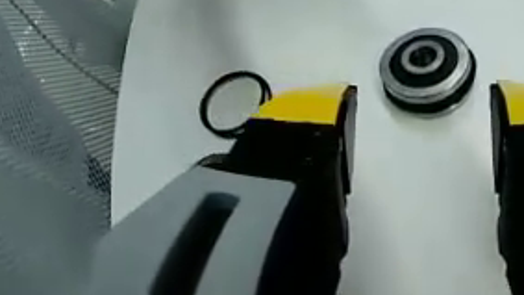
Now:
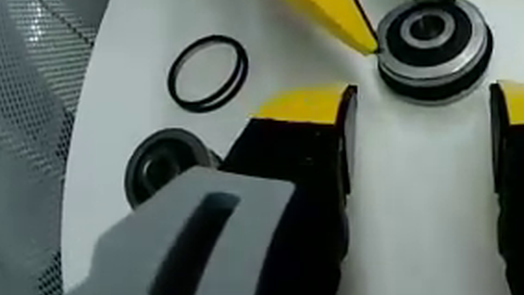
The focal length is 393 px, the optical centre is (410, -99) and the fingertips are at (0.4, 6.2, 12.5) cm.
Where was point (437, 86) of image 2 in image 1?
[432, 102]
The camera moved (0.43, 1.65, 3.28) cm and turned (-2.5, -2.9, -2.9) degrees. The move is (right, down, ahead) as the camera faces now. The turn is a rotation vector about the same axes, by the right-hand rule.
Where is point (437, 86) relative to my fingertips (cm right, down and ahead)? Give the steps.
In image 1: (432, 102)
Lens distortion: too large to triangulate
Depth ~ 12.1 cm
Right of the camera ~ 0.9 cm
Down from the camera ~ 6.2 cm
From the fingertips = (right, down, depth) - fingertips = (0.9, 6.2, 12.1) - (0.4, 6.2, 12.5) = (0.5, 0.0, -0.4) cm
Is that point where the fingertips would close? yes
